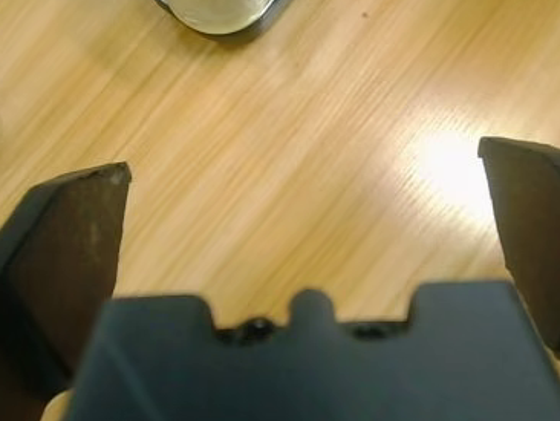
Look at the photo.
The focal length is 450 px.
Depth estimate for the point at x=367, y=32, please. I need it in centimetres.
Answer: 29.0
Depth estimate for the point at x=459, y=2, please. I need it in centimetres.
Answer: 28.9
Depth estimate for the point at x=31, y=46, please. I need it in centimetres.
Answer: 29.8
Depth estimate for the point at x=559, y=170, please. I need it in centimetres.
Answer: 8.8
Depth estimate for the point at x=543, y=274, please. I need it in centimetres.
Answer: 9.2
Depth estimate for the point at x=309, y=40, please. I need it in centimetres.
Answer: 29.1
